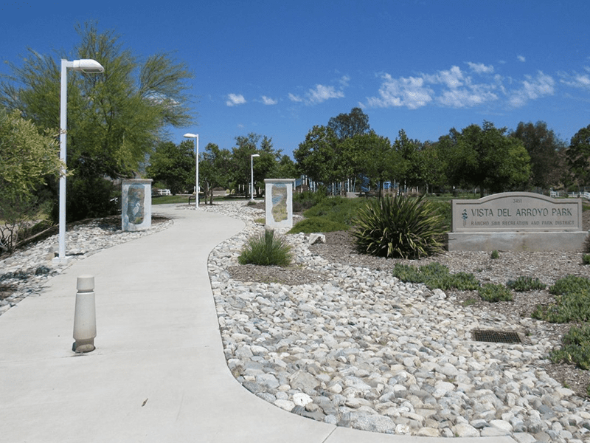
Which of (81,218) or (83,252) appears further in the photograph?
(81,218)

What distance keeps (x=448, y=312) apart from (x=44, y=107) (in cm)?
1698

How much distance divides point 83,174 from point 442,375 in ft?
70.2

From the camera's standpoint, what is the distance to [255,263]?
1121cm

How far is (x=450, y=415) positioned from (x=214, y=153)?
57024 millimetres

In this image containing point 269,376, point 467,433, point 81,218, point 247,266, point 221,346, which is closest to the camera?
point 467,433

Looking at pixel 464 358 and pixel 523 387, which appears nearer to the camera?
pixel 523 387

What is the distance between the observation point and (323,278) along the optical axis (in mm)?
10375

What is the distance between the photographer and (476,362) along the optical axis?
227 inches

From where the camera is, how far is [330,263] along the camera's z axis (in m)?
12.1

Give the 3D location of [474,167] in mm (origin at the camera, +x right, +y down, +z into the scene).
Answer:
(16362, -4939, 47375)

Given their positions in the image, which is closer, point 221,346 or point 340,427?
point 340,427

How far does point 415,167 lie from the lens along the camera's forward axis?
188 ft

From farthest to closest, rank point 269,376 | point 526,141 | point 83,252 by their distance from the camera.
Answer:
point 526,141 > point 83,252 > point 269,376

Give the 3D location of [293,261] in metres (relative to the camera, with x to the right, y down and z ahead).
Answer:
(-0.03, 0.96, 12.45)

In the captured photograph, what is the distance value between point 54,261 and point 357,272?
6.91 meters

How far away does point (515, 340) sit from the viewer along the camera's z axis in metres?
6.70

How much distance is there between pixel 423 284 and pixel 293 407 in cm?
611

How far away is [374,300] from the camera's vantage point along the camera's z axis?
891 cm

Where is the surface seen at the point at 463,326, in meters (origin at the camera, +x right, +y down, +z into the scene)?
(2.39, 1.49, 7.37)

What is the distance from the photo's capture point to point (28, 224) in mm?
19312

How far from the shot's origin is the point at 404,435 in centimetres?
381

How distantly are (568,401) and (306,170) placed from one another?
44379mm
